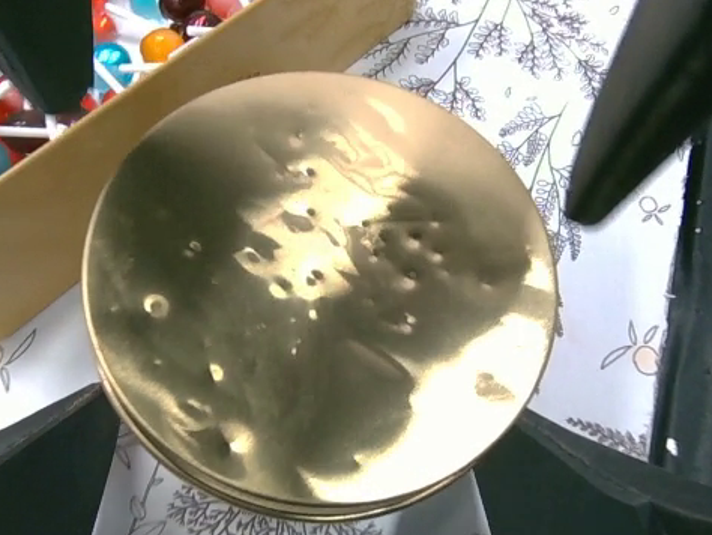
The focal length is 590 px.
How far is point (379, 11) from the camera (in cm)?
18.4
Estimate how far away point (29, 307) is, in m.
0.160
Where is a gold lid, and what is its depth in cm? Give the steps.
Location: (323, 295)
Endpoints: (96, 353), (545, 234)
Apparent size = sqrt((545 - 96)**2 + (353 - 234)**2) = 465 px
Physical size ~ 7.8 cm
Distance = focal length * physical size / apparent size = 590 * 7.8 / 465 = 9.9 cm
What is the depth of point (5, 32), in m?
0.088
